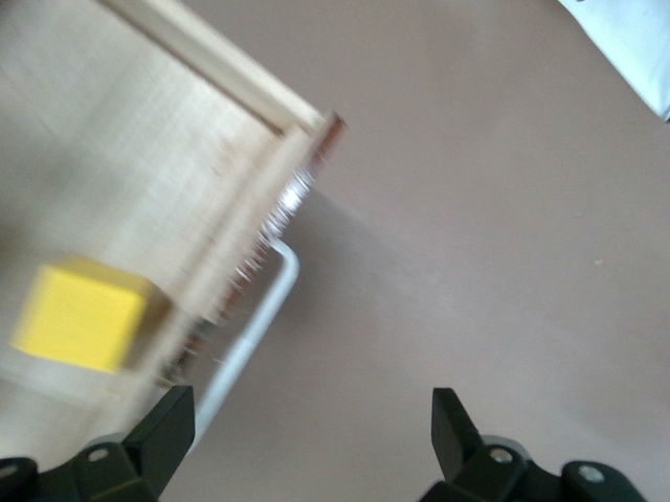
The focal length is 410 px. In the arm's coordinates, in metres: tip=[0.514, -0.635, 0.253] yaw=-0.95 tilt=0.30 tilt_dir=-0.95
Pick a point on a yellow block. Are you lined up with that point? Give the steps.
Yellow block: pixel (85, 307)
Where the gripper would land: (253, 297)
Error right in the picture ≈ -0.104 m
Error up in the picture ≈ 0.031 m (as if seen from straight overhead; perspective puts the point's pixel below the landing spot)
Picture right, in the arm's axes = (cos(yaw), sin(yaw)) = (cos(-0.95), sin(-0.95)) = (0.582, -0.813)
Picture up, in the arm's axes = (-sin(yaw), cos(yaw)) = (0.813, 0.582)
Move = error right * picture right + error up * picture up = -0.104 * (0.582, -0.813) + 0.031 * (0.813, 0.582) = (-0.035, 0.103) m
Goal = tip + move = (0.514, -0.635) + (-0.035, 0.103) = (0.479, -0.532) m
Distance to move = sqrt((-0.035)^2 + 0.103^2) = 0.109 m
Lined up (within 0.02 m)? 0.109 >= 0.02, so no
